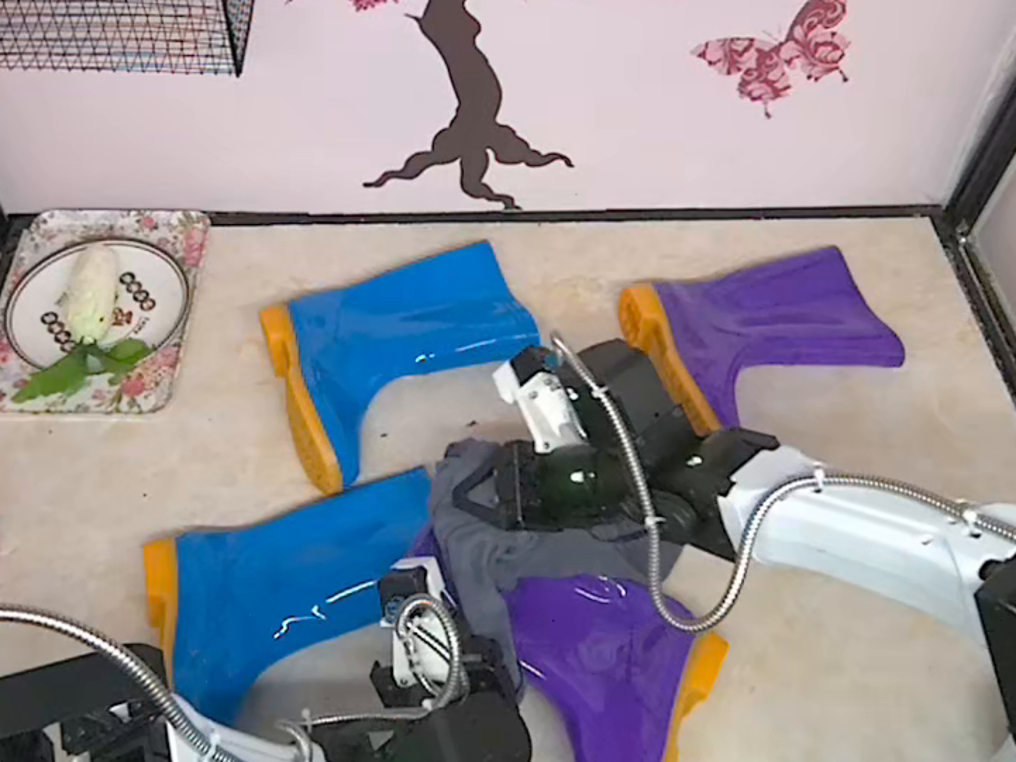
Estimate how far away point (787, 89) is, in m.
1.18
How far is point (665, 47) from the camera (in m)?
1.11
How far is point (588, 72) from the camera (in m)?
1.15
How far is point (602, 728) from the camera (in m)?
0.80
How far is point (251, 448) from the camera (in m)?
1.03
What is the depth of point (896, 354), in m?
1.08
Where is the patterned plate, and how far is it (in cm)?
(152, 297), 113.7 cm
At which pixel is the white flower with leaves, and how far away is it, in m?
(93, 276), 1.111 m
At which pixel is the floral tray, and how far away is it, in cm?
(92, 314), 108.2 cm
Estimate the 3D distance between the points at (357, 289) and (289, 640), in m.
0.41
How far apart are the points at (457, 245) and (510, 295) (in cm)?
9.2
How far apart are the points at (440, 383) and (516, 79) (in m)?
0.36
